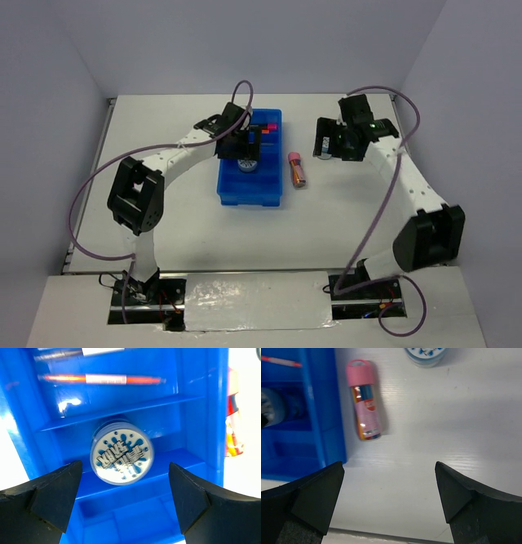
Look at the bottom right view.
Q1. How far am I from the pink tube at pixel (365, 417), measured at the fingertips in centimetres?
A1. 14.1 centimeters

